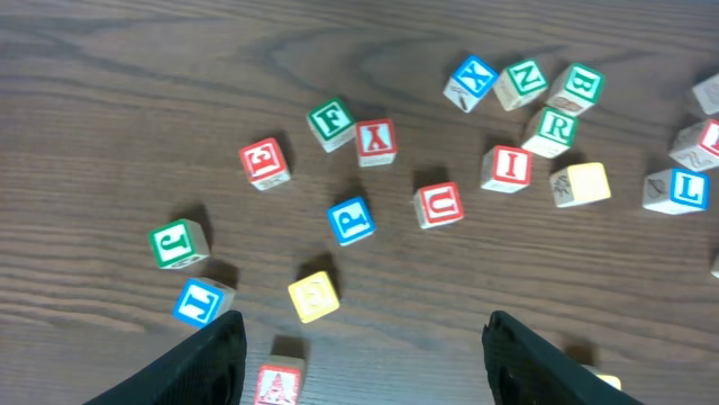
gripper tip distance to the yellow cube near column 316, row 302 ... 187 mm
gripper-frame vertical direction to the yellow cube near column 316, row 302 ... down
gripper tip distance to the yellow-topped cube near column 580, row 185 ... 272 mm
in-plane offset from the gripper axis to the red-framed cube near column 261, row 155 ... left by 80 mm; down by 22 mm
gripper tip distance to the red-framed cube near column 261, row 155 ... 224 mm
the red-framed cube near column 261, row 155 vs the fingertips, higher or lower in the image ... higher
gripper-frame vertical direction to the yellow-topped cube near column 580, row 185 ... down
